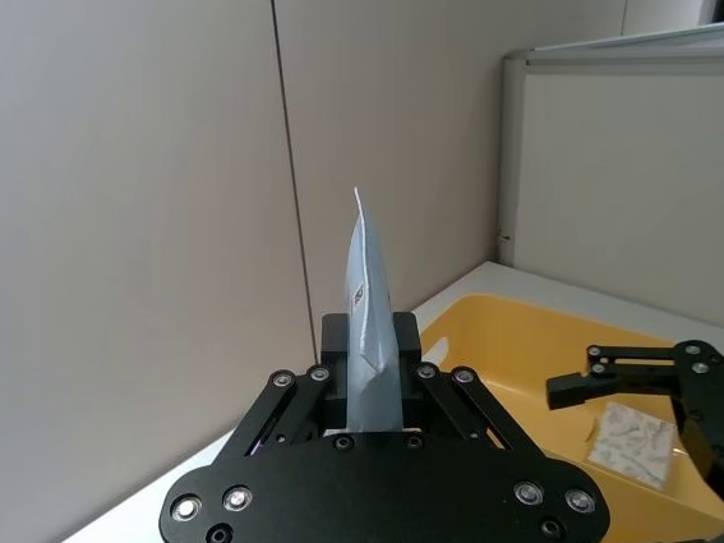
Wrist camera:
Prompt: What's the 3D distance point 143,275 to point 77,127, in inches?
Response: Around 5.2 inches.

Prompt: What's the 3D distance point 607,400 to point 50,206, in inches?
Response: Around 21.3 inches.

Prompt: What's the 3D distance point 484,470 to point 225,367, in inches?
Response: Around 18.2 inches.

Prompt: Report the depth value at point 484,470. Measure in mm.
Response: Around 113 millimeters.

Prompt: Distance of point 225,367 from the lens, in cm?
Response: Around 53.8 centimeters.

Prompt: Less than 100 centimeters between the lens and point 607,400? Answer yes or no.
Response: Yes.

